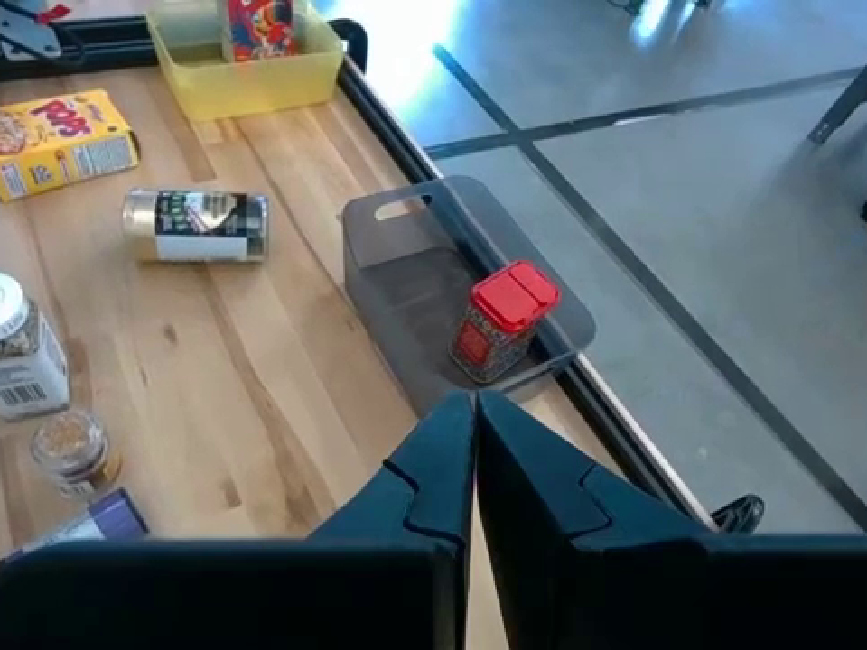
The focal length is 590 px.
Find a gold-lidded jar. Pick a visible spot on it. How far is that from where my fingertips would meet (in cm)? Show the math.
Where the fingertips would meet: pixel (486, 424), depth ≈ 10.9 cm
Gold-lidded jar: pixel (73, 452), depth ≈ 34.5 cm
Forward = object depth - fingertip depth = 34.5 - 10.9 = 23.6 cm
Right of the fingertips ≈ -22.0 cm
Down from the fingertips ≈ 5.7 cm
Distance = √(forward² + right² + down²) = √(23.6² + (-22.0)² + 5.7²) = 32.8 cm
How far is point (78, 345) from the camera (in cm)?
44.6
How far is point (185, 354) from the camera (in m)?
0.459
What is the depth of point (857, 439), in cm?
164.8
